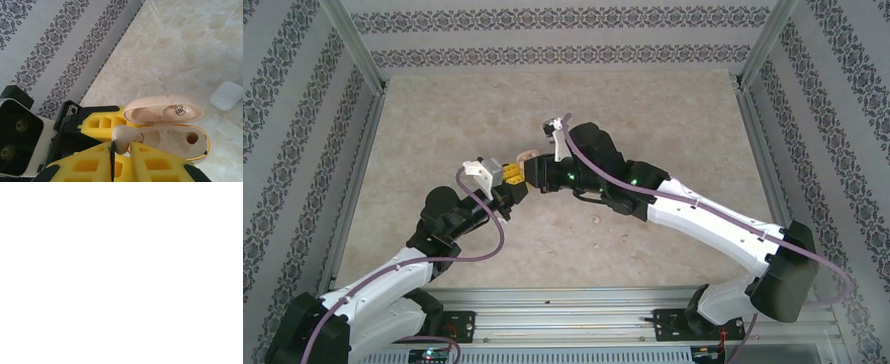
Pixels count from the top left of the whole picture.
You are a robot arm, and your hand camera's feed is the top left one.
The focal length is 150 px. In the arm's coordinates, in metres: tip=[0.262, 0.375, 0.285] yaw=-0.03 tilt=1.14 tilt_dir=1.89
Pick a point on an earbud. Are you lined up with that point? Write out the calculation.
Earbud: at (122, 138)
Spot straight below the gripper: (122, 148)
Gap right in the picture ≈ 0.004 m
Gap up in the picture ≈ 0.005 m
Picture right, in the arm's axes = (cos(yaw), sin(yaw)) = (cos(-0.03), sin(-0.03)) = (1.000, -0.030)
Picture up, in the arm's axes = (-sin(yaw), cos(yaw)) = (0.030, 1.000)
Move = gap right · picture right + gap up · picture up = 0.004 · (1.000, -0.030) + 0.005 · (0.030, 1.000) = (0.004, 0.005) m
Goal = tip + move = (0.262, 0.375) + (0.004, 0.005) = (0.266, 0.380) m
Length of the move = √(0.004² + 0.005²) = 0.006 m
Lined up (within 0.02 m)? 0.006 < 0.02, so yes
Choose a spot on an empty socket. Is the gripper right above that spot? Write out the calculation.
Empty socket: at (192, 138)
Spot straight below the gripper: (122, 148)
Gap right in the picture ≈ 0.035 m
Gap up in the picture ≈ 0.008 m
Picture right, in the arm's axes = (cos(yaw), sin(yaw)) = (cos(-0.03), sin(-0.03)) = (1.000, -0.030)
Picture up, in the arm's axes = (-sin(yaw), cos(yaw)) = (0.030, 1.000)
Move = gap right · picture right + gap up · picture up = 0.035 · (1.000, -0.030) + 0.008 · (0.030, 1.000) = (0.035, 0.007) m
Goal = tip + move = (0.262, 0.375) + (0.035, 0.007) = (0.297, 0.382) m
Length of the move = √(0.035² + 0.007²) = 0.036 m
Lined up (within 0.02 m)? 0.036 ≥ 0.02, so no
